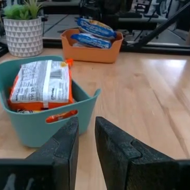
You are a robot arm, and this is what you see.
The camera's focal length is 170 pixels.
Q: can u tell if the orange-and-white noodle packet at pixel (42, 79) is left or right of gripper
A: left
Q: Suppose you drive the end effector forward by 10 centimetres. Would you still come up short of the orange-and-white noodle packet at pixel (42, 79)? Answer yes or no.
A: Yes
